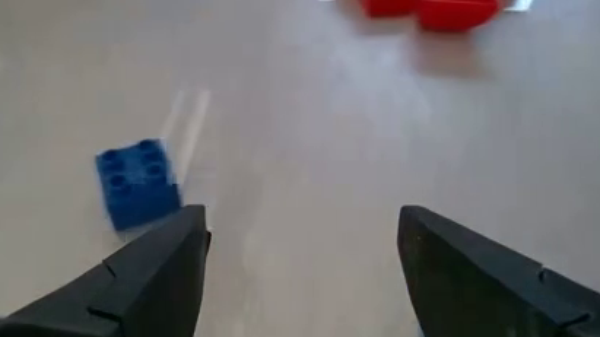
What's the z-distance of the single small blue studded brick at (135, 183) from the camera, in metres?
The camera is 0.198 metres from the single small blue studded brick at (135, 183).
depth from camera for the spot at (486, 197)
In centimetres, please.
It's roughly 23.4 centimetres from the lens.
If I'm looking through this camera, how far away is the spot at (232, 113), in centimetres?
I'd estimate 26.2 centimetres.
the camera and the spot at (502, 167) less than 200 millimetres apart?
no
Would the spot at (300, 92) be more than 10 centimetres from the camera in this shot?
yes
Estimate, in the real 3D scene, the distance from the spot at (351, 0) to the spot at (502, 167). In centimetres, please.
I'd say 17.6 centimetres.
